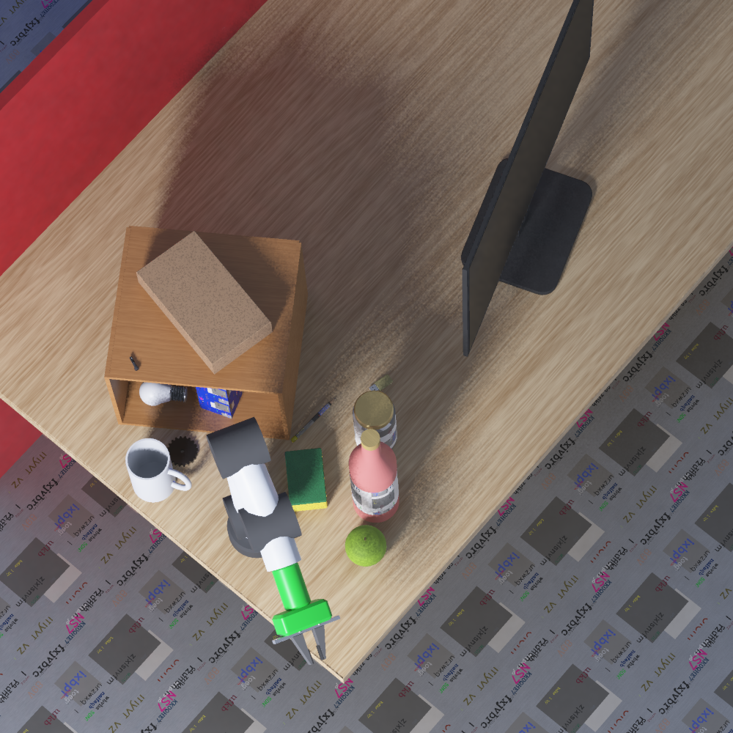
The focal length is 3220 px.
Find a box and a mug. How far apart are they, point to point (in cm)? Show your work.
Box: at (204, 302), depth ≈ 512.7 cm
Mug: at (153, 470), depth ≈ 530.1 cm
Difference across the image ≈ 28.9 cm
Depth difference = 530.1 - 512.7 = 17.4 cm
Total distance = √(difference across the image² + depth difference²) = √(28.9² + 17.4²) = 33.7 cm
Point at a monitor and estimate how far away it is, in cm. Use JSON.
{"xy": [531, 191], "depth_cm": 530.9}
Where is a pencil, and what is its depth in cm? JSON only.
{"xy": [312, 421], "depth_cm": 532.1}
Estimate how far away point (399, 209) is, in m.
5.462
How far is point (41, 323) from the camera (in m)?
5.407
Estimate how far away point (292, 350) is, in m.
5.229
